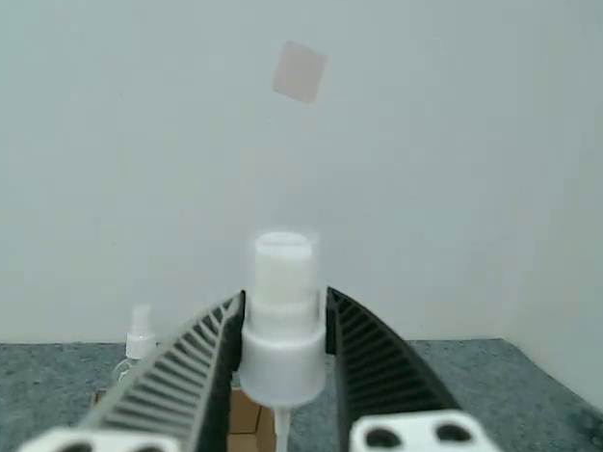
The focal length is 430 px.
range to the spot at pixel x=375, y=266:
66 cm
the spot at pixel x=8, y=283 camera depth:
46 cm
depth at the spot at pixel x=434, y=76:
59 cm
the spot at pixel x=10, y=261 distance from lens:
45 cm
closest between the spot at pixel x=47, y=305 and the spot at pixel x=53, y=410:
the spot at pixel x=53, y=410
the spot at pixel x=88, y=225 depth value:
47 cm
est. distance the spot at pixel x=88, y=225 to the spot at pixel x=10, y=261:
8 cm
